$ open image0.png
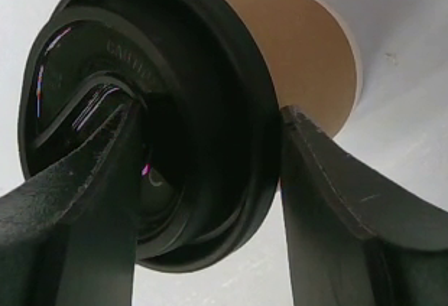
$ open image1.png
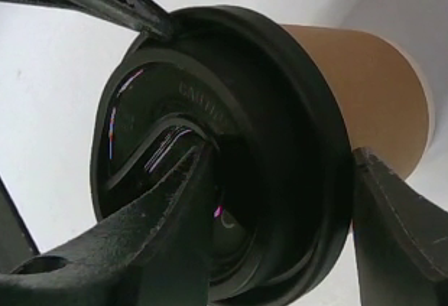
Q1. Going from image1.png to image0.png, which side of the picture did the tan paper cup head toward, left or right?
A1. Left

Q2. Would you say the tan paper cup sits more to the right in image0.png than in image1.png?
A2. No

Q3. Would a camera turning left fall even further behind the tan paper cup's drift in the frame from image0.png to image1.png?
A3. Yes

